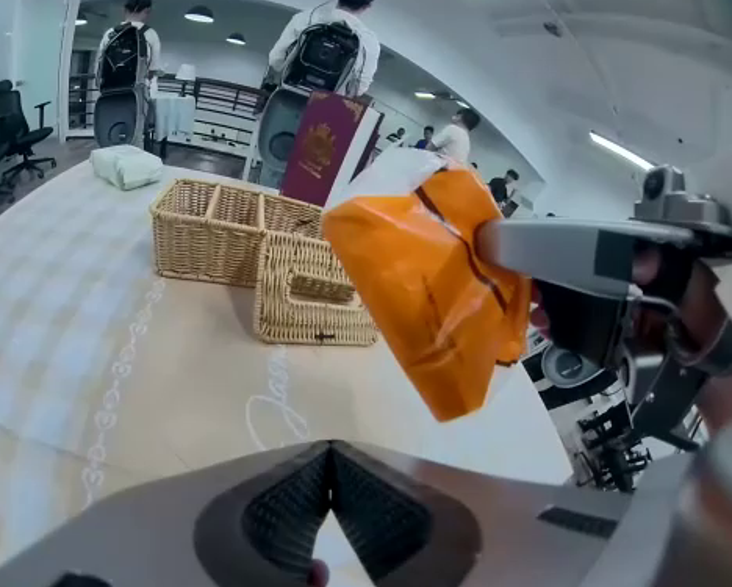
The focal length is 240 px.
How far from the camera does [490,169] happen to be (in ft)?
13.527

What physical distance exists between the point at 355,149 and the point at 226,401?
17.94 inches

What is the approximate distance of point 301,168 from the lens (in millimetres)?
488

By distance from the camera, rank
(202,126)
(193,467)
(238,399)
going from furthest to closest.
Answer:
(202,126) → (238,399) → (193,467)

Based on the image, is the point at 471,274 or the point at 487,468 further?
the point at 487,468

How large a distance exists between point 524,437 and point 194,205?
0.694 m

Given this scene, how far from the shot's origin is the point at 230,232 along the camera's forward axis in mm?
243

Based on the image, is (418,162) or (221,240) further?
(221,240)

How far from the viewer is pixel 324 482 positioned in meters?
0.083

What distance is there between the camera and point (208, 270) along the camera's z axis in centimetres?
26.3

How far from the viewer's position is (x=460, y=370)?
13.7cm

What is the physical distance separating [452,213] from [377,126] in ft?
1.324

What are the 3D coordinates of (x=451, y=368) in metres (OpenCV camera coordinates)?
(0.052, 0.043, 0.134)

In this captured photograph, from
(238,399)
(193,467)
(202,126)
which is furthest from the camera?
(202,126)

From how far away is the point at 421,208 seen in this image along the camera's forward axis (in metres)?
0.114

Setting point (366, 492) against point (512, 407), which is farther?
point (512, 407)

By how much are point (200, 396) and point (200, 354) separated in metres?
0.048

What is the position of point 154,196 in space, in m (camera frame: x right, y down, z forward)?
(-0.407, -0.211, 0.349)

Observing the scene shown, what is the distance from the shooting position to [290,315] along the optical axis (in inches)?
10.48

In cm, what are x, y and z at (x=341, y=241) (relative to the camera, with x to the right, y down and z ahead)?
(-1.0, -2.3, 10.5)

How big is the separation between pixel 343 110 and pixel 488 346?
0.462m

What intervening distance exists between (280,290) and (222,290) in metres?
0.090

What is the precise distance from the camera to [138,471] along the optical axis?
97 millimetres
